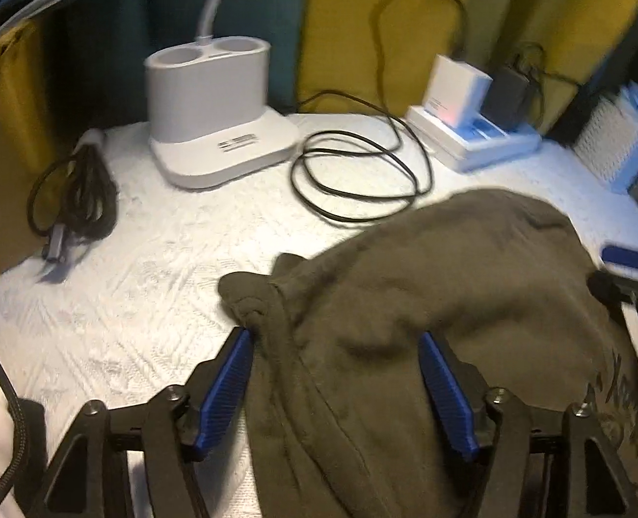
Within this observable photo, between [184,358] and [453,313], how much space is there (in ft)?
0.38

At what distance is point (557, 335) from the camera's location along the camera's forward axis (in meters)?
0.11

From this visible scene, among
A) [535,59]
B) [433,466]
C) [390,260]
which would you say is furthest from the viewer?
[535,59]

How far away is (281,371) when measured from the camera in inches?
4.12

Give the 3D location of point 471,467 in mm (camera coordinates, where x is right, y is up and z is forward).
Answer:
(55, -78, 81)

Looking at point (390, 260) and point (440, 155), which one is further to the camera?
point (440, 155)

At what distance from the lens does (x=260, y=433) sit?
9.5 centimetres

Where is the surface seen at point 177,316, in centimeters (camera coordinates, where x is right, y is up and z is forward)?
(-6.5, -2.6, 12.5)

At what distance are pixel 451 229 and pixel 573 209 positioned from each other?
0.22 m

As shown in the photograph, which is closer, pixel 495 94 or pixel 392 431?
pixel 392 431

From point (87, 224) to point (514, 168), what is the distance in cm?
36.4

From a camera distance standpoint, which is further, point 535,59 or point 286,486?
point 535,59

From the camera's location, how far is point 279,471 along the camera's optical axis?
8.8 cm

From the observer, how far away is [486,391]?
0.07 metres

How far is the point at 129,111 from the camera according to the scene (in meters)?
0.20

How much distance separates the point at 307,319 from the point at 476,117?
10.80 inches

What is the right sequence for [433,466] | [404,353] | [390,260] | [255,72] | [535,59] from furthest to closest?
[535,59] → [255,72] → [390,260] → [404,353] → [433,466]

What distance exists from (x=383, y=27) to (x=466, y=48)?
92mm

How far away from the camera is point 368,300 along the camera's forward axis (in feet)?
0.40

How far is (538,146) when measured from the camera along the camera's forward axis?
1.017ft

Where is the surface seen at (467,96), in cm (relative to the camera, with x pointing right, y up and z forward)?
(12.1, 13.6, 20.1)

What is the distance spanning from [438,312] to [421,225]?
5.5 cm

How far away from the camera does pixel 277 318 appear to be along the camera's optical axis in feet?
0.37
